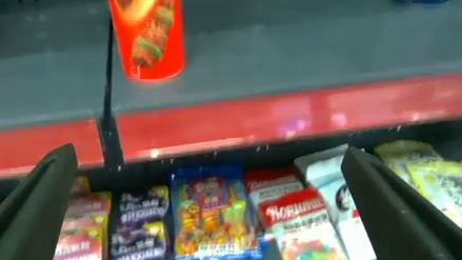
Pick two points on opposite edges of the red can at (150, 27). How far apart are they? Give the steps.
Actual size ≈ 6.1 cm
Edges: (114, 30), (182, 26)
Size in the image = √((182 - 114)² + (30 - 26)²) = 68 px
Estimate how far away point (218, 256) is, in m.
0.622
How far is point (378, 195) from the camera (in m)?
0.105
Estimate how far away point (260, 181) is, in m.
0.759
